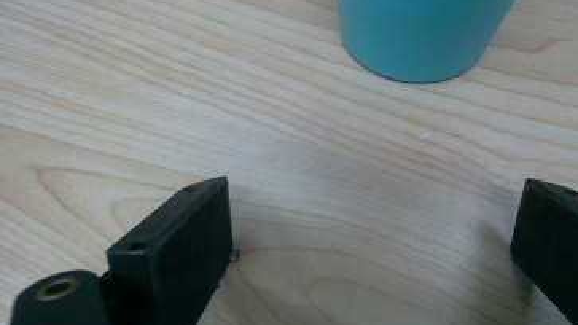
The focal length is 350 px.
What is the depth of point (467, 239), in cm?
10.2
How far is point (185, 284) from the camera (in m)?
0.07
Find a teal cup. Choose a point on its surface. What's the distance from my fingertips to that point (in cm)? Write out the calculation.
Where the fingertips would meet: at (364, 201), depth ≈ 11.2 cm
Teal cup: at (422, 31), depth ≈ 10.6 cm
Forward = object depth - fingertip depth = 10.6 - 11.2 = -0.6 cm
Right of the fingertips ≈ 1.8 cm
Down from the fingertips ≈ -5.3 cm
Straight-line distance = √(forward² + right² + down²) = √((-0.6)² + 1.8² + (-5.3)²) = 5.6 cm
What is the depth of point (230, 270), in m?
0.10
